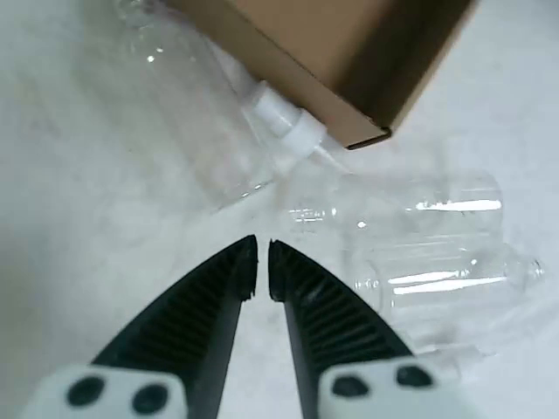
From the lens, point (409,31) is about 10 inches away.
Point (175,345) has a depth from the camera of 4 inches.
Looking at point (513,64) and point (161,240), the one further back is point (513,64).
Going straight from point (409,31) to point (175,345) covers 9 inches.
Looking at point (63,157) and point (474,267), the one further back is point (474,267).
